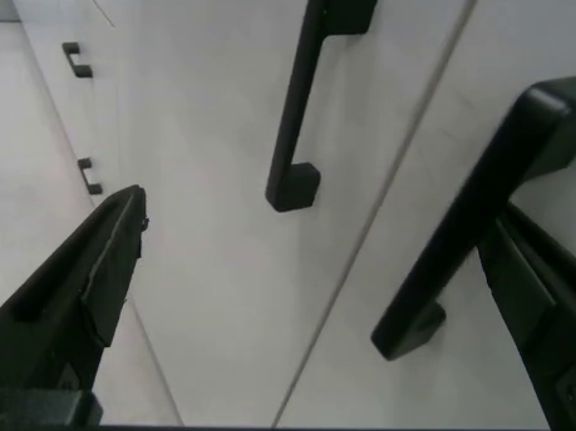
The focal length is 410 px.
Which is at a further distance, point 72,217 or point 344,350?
point 72,217

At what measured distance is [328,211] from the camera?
7.64 inches

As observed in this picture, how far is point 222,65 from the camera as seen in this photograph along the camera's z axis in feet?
0.795

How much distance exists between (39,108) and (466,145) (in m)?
1.434

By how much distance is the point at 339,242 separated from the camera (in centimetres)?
19.3

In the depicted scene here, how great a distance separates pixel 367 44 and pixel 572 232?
0.092 m

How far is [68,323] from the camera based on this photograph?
76mm

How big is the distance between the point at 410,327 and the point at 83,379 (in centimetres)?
10.1

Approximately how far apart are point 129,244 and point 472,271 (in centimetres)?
10.9

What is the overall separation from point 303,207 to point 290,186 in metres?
0.019

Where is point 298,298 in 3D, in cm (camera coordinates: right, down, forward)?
(0.5, 4.7, 23.3)

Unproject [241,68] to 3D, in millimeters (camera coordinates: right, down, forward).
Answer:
(-26, -82, 226)

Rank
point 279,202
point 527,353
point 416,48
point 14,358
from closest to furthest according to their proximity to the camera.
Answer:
point 14,358 → point 527,353 → point 416,48 → point 279,202

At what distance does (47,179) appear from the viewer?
1.023 meters

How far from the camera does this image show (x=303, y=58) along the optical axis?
149mm

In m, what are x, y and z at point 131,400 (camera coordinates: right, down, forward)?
(-0.260, 0.307, 0.672)

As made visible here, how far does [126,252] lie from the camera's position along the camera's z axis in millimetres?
106

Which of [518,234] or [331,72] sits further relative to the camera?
[331,72]

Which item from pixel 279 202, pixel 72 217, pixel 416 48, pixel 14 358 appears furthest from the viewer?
pixel 72 217

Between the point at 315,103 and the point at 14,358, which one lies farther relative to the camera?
the point at 315,103

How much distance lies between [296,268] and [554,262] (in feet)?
0.482

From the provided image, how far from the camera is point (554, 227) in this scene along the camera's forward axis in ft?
0.378

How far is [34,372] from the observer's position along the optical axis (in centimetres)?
6.4
